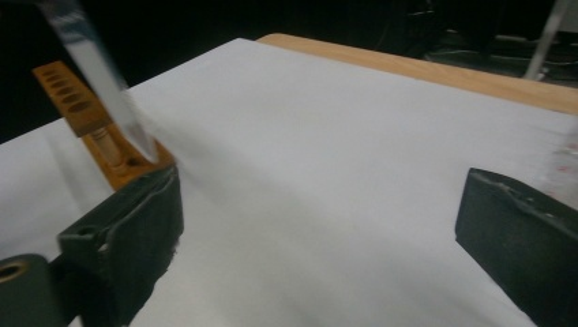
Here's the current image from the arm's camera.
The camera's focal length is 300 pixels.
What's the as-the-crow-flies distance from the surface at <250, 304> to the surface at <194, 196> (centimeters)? They're about 13 cm apart.
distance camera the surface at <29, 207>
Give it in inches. The depth is 12 in.
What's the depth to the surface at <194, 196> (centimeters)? It's about 29 cm away.
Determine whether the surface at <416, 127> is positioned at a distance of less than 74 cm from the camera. yes
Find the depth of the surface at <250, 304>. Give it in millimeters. Around 203 mm.
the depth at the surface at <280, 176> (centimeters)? The depth is 29 cm.
